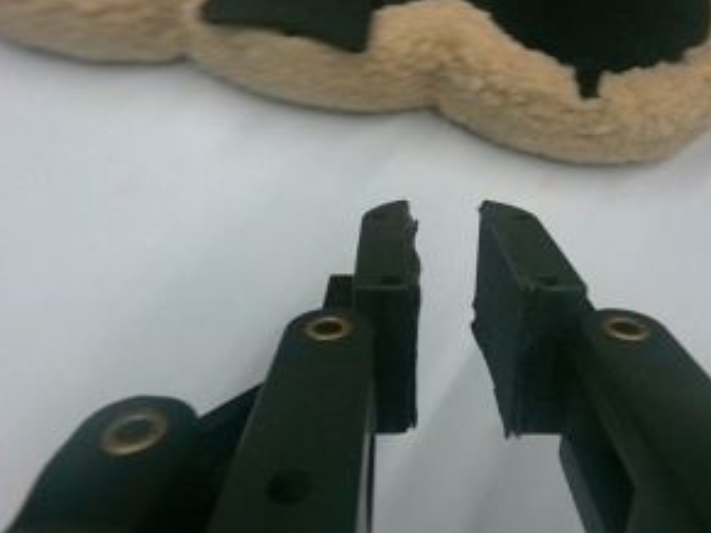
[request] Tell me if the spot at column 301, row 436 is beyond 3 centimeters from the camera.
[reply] Yes.
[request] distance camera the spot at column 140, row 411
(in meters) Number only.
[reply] 0.066
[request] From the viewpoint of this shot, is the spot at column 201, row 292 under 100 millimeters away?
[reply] No.
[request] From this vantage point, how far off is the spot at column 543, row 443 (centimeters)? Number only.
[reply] 13.7
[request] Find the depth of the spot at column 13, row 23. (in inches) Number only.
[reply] 7.8
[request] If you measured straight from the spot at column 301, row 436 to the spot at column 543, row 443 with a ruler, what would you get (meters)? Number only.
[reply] 0.100
